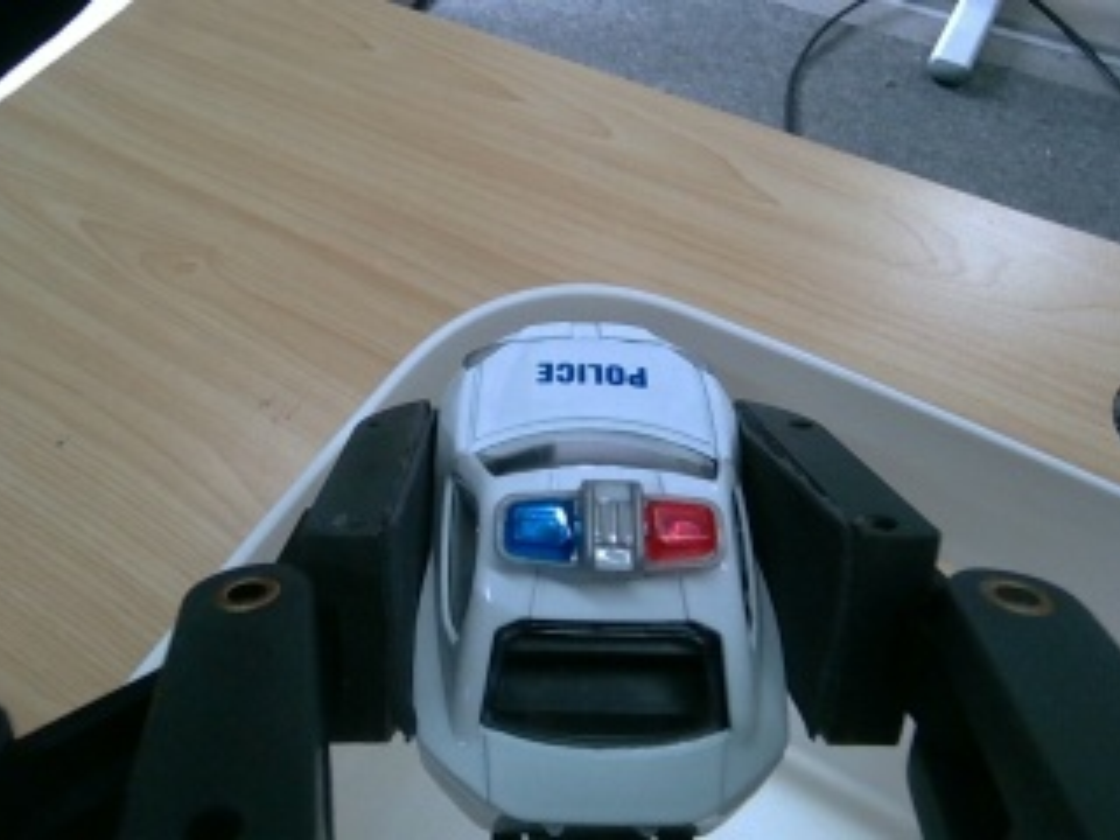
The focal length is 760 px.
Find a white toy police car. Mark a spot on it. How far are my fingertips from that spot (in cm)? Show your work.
Where the fingertips would meet: at (576, 477), depth ≈ 11.2 cm
White toy police car: at (603, 684), depth ≈ 8.1 cm
Forward = object depth - fingertip depth = 8.1 - 11.2 = -3.1 cm
Right of the fingertips ≈ 0.0 cm
Down from the fingertips ≈ 2.0 cm
Total distance = sqrt(forward^2 + right^2 + down^2) = sqrt((-3.1)^2 + 0.0^2 + 2.0^2) = 3.7 cm
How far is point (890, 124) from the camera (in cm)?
127.9
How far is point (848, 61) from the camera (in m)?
1.36
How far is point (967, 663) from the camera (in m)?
0.06
